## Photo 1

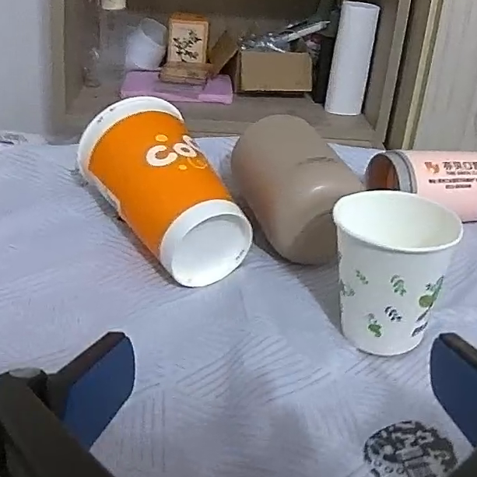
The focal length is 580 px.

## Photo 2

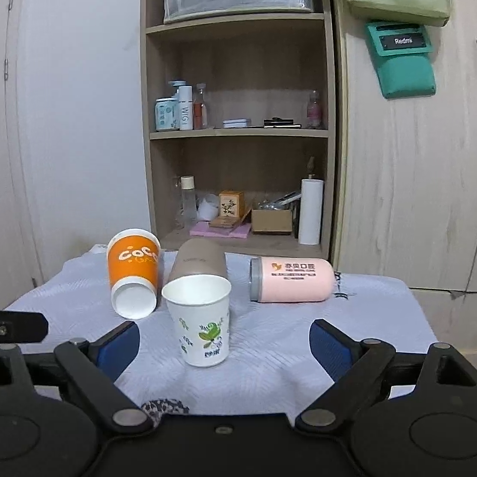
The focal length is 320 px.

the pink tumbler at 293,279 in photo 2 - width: 2.4 inches
